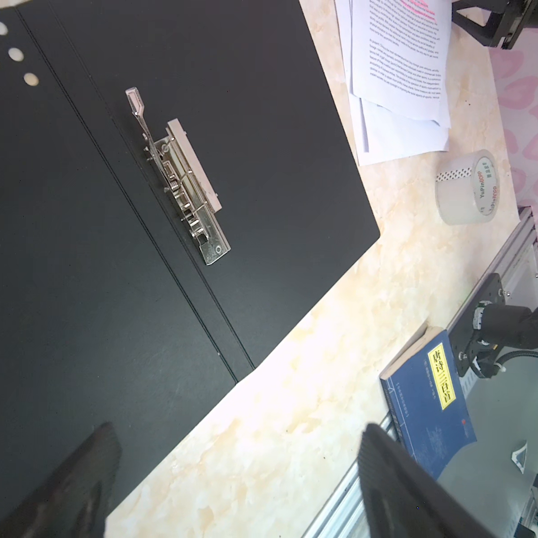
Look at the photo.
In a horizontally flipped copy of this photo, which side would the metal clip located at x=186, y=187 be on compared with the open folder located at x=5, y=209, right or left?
left
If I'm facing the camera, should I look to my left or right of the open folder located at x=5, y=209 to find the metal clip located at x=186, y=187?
left
